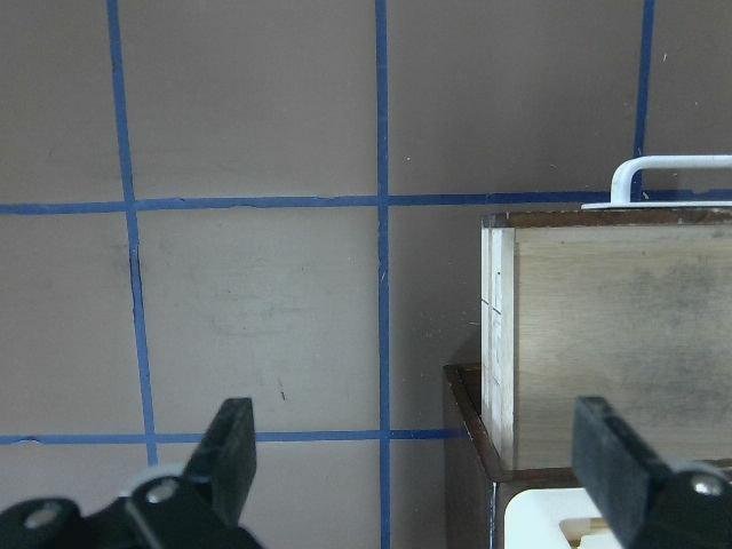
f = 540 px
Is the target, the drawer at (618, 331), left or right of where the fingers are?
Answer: right
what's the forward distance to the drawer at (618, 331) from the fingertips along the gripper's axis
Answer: approximately 23.3 cm
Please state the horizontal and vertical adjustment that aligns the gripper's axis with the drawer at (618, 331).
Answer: right: 16.3 cm, down: 5.2 cm
